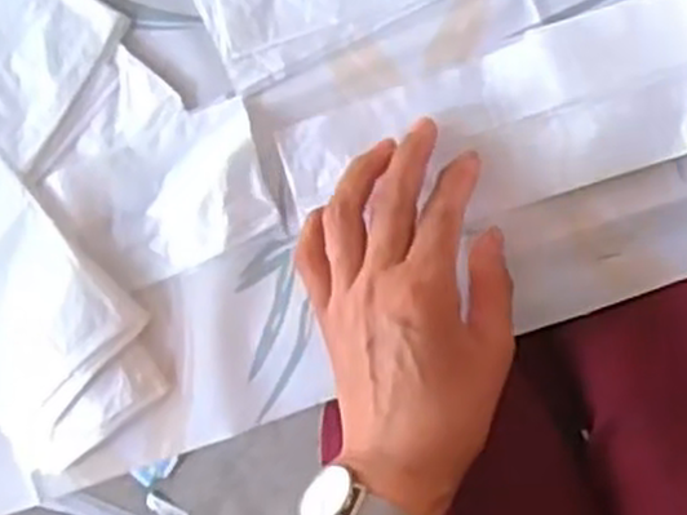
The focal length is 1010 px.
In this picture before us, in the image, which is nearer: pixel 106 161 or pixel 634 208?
pixel 634 208

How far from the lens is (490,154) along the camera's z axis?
501mm

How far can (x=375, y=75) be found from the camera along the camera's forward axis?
519 mm

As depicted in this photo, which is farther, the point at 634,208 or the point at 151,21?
the point at 151,21

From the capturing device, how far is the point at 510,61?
50.0 cm

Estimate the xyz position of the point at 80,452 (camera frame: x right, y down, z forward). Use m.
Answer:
(-0.143, 0.106, 0.553)

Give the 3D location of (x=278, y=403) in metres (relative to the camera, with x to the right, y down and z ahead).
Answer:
(-0.035, 0.077, 0.541)

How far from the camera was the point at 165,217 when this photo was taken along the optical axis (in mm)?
539

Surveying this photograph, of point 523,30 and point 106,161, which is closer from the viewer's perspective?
point 523,30

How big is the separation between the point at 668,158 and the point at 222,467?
738mm

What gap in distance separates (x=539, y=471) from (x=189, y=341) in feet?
0.66

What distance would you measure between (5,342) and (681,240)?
0.36 metres

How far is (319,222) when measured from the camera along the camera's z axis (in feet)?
1.57

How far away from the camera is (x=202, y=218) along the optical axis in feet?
1.74

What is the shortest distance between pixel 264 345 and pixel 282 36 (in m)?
0.16

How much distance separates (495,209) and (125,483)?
0.75 m

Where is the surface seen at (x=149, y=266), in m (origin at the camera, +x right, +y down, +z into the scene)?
(-0.105, 0.005, 0.549)

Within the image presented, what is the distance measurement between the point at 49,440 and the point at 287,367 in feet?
0.45

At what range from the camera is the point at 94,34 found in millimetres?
541

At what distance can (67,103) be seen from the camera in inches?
21.53

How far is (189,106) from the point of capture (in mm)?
534
